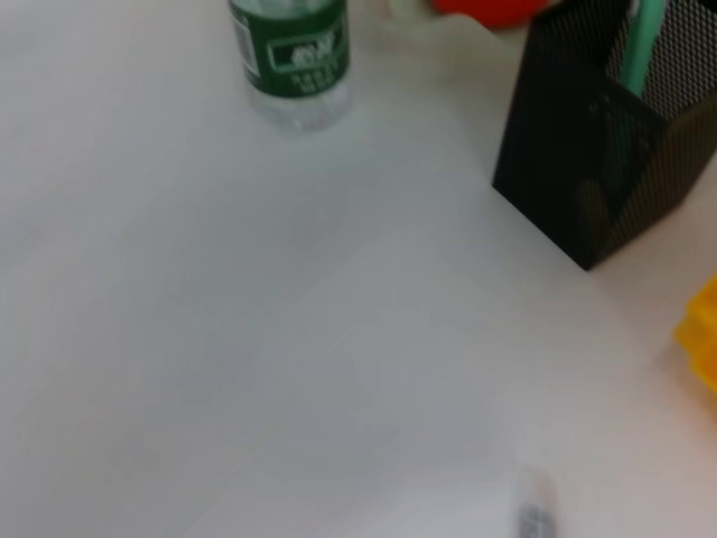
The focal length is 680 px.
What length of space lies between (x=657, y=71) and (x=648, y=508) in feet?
0.64

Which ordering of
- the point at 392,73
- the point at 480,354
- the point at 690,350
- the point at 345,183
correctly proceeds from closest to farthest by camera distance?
the point at 690,350
the point at 480,354
the point at 345,183
the point at 392,73

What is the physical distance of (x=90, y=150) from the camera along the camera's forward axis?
0.39 meters

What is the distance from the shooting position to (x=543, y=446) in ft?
0.96

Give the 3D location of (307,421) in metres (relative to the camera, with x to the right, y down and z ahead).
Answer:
(-0.026, 0.067, 0.301)

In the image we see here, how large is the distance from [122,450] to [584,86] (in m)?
0.24

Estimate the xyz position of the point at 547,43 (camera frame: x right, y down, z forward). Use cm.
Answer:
(7.1, -8.9, 26.9)

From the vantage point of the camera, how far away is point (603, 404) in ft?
0.99

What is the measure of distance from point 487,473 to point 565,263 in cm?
11.4

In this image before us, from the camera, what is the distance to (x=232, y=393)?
30.9 cm

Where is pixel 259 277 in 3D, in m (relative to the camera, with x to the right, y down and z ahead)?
(-0.053, 0.003, 0.339)

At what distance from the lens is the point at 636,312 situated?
32.5 centimetres

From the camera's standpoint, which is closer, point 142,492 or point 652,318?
point 142,492

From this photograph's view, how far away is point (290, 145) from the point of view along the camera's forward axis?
1.258 feet

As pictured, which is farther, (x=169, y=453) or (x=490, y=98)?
(x=490, y=98)

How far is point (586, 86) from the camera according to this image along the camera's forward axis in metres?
0.26

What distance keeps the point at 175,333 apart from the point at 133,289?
0.112 ft

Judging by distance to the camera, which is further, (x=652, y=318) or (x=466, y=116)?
(x=466, y=116)

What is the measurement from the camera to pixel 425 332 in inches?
12.69

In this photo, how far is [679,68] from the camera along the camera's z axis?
0.31 meters

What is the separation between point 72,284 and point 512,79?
270mm

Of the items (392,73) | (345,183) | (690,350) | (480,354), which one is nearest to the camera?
(690,350)

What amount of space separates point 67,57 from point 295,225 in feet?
0.65
